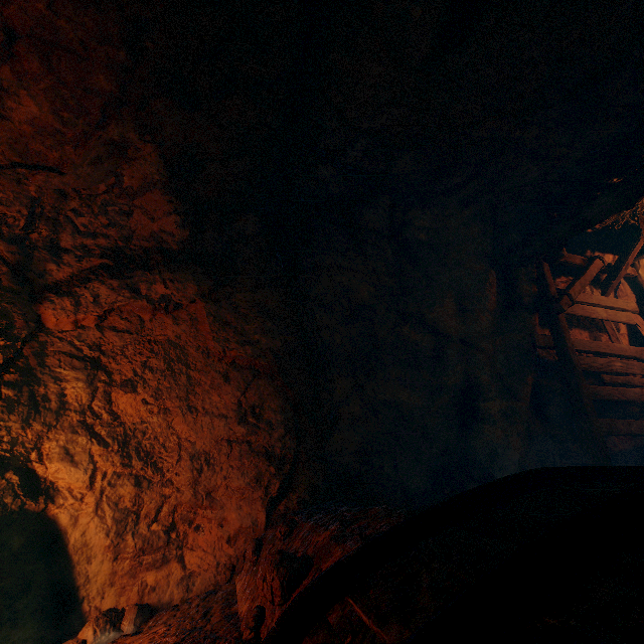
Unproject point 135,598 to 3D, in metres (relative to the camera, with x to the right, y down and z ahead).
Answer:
(-1.83, 2.71, 3.16)

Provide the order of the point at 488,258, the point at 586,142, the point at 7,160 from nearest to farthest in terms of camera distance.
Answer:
the point at 7,160 → the point at 586,142 → the point at 488,258

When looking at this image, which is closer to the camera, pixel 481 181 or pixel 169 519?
pixel 169 519

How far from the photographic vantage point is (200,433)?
369 cm

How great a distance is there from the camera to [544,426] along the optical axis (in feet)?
18.4

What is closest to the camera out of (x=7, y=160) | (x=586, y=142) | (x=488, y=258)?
(x=7, y=160)

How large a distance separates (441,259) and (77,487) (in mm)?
6008

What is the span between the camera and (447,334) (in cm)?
542

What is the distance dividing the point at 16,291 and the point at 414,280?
528cm

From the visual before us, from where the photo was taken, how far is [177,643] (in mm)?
2359

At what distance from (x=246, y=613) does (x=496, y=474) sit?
4222mm

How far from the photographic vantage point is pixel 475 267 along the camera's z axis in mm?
5656

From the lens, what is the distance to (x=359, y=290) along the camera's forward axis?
500 centimetres

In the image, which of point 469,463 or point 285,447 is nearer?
point 285,447

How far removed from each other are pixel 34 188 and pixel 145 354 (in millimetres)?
2105

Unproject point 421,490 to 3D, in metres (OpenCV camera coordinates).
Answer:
(1.27, 2.17, 4.14)

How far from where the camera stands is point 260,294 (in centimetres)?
446

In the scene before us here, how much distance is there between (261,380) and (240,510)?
53.8 inches

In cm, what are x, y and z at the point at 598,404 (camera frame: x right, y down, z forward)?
(502, 149, 585)

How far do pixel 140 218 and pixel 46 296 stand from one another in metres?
1.39

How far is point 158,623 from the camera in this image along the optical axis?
110 inches

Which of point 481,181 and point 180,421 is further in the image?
point 481,181

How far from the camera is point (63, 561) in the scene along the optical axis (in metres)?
3.25
